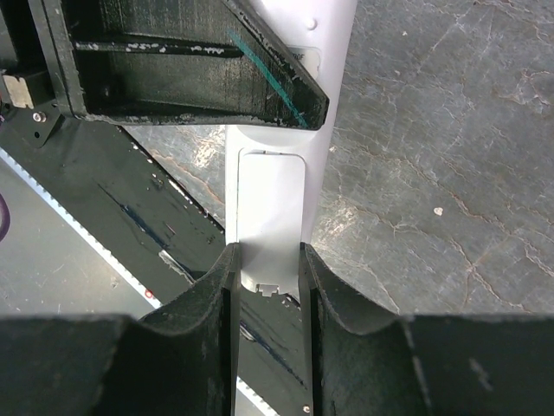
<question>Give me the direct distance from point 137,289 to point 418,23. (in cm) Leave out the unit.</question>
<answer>35.7</answer>
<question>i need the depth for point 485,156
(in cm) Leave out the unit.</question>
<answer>25.0</answer>
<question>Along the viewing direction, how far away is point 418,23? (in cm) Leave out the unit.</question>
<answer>23.7</answer>
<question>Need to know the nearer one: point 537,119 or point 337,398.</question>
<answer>point 337,398</answer>
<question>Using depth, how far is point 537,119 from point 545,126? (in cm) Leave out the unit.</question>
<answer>0.7</answer>
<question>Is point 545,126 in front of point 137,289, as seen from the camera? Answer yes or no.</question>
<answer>Yes</answer>
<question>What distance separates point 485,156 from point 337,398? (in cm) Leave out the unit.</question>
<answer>24.4</answer>
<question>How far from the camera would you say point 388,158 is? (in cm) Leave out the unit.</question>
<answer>26.7</answer>
